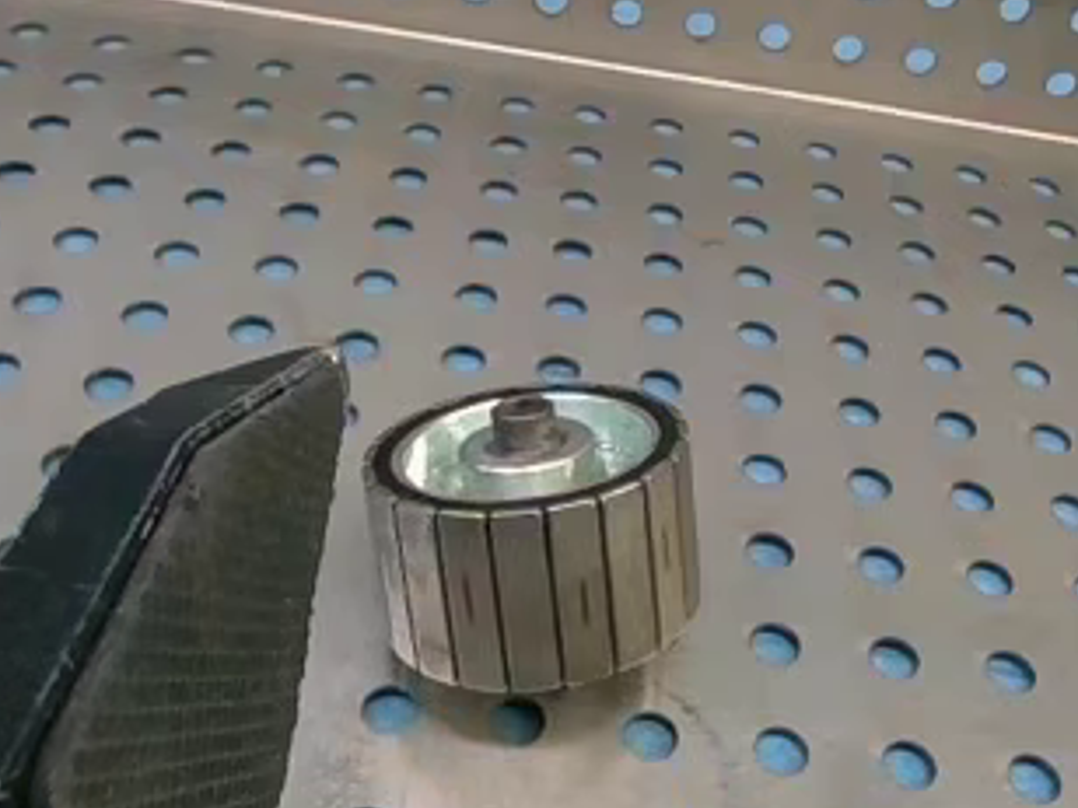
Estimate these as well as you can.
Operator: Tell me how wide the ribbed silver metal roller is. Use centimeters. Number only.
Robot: 3.4
